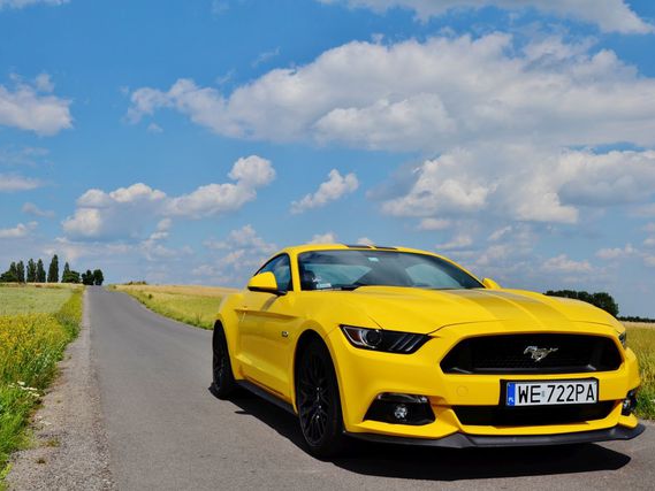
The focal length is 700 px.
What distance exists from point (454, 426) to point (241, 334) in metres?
3.18

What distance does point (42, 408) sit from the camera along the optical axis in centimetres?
681

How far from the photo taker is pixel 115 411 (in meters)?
6.78

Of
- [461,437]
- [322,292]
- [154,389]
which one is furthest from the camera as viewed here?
[154,389]

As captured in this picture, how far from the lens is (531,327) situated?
433cm

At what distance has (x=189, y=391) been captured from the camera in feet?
26.5

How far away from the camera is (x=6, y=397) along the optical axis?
628 centimetres

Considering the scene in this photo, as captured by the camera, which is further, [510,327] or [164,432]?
[164,432]

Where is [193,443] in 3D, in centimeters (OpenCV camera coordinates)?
(-104, 154, 541)

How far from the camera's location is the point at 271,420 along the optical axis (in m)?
6.40

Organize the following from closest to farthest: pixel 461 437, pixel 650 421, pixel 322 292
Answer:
pixel 461 437
pixel 322 292
pixel 650 421

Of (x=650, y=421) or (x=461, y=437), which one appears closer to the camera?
(x=461, y=437)

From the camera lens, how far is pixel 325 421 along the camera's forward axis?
4.76m

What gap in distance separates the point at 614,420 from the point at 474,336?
1184mm

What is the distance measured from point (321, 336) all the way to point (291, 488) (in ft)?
3.36

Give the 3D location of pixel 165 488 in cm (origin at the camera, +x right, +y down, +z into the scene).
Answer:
(-98, 147, 421)

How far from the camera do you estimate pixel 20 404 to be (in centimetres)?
643

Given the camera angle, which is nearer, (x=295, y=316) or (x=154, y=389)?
(x=295, y=316)

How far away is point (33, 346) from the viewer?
32.2 ft

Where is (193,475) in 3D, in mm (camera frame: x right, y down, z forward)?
(-863, 1488, 4485)

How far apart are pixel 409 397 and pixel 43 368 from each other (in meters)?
6.26

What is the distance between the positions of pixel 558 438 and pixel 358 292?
1.67 m

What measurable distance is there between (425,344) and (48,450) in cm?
292
